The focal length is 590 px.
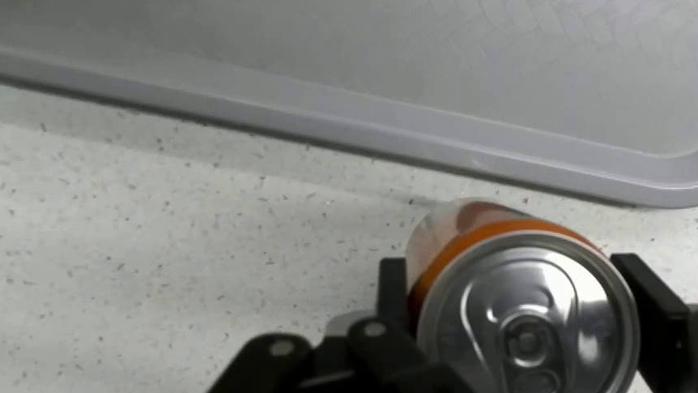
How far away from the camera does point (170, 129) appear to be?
0.27m

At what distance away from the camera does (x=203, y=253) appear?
0.925 ft

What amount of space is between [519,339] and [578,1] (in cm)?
16.1

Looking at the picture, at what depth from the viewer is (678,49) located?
0.24m

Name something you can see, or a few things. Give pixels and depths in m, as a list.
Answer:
- silver lid [529,326]: 0.144 m

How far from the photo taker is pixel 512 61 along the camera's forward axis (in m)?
0.25

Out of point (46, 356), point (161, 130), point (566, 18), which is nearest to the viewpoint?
point (566, 18)

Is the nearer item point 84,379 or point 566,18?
point 566,18

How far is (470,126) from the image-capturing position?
254mm

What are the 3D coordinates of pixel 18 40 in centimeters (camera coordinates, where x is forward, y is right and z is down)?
(25.5, -13.3, -6.3)

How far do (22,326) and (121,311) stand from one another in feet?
0.16

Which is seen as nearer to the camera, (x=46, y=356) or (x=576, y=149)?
(x=576, y=149)

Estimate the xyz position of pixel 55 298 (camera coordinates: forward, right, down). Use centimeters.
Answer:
(29.3, -13.9, 4.9)

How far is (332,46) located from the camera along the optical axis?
10.01 inches

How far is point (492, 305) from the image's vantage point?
14.6 centimetres

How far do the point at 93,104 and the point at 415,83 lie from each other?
140 mm

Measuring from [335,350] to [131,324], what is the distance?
201 millimetres

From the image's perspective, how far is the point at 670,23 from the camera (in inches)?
9.49
